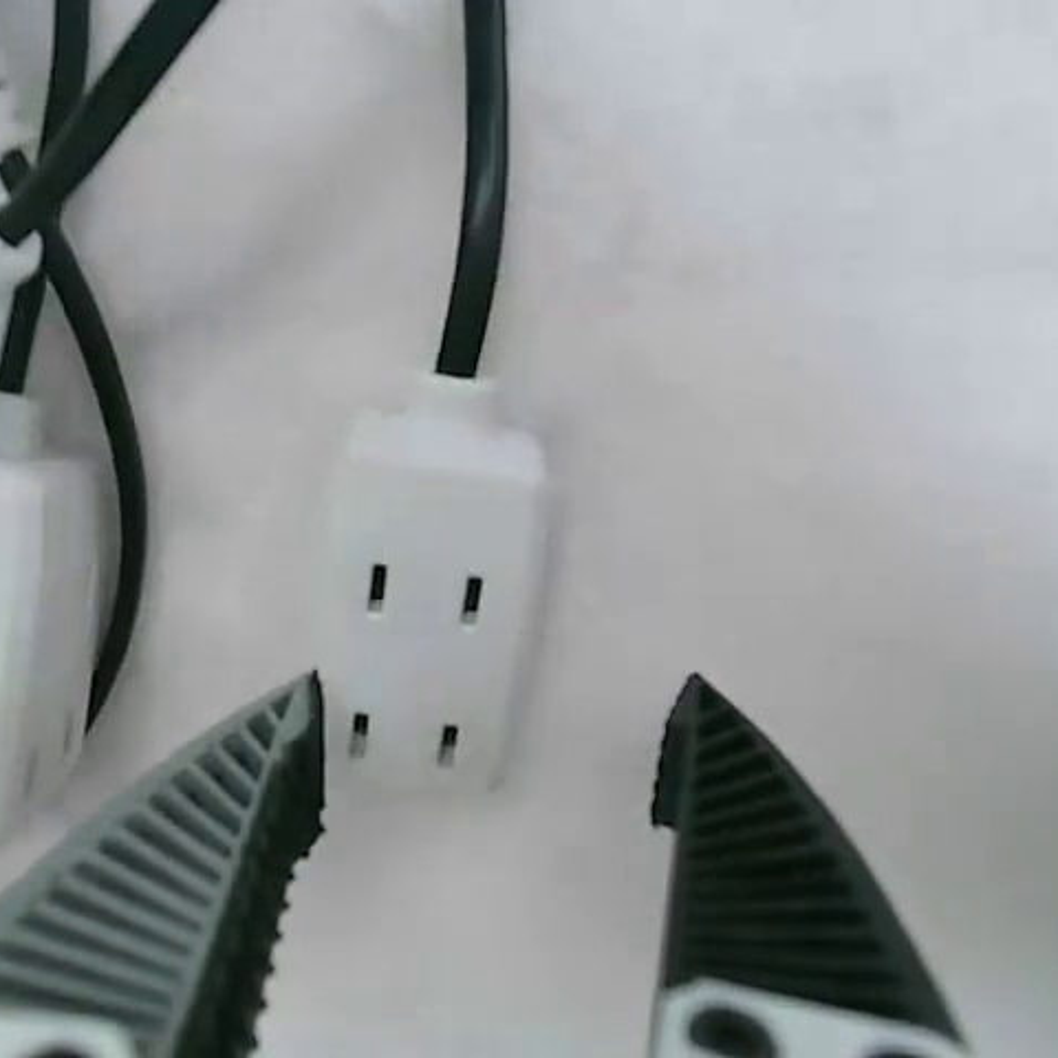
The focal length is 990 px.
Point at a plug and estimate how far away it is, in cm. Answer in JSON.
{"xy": [433, 552], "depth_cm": 13.2}
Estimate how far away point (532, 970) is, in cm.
17.4
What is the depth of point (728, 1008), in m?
0.07
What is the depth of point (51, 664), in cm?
13.1
